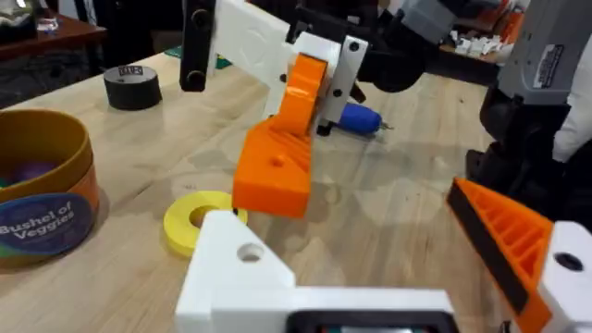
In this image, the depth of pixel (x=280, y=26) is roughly 29.5 centimetres.
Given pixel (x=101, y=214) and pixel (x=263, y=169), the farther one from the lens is pixel (x=101, y=214).
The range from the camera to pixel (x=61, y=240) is 31.5 centimetres.
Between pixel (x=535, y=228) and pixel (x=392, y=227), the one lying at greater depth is pixel (x=392, y=227).
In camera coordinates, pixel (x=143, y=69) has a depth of 59.6 centimetres.
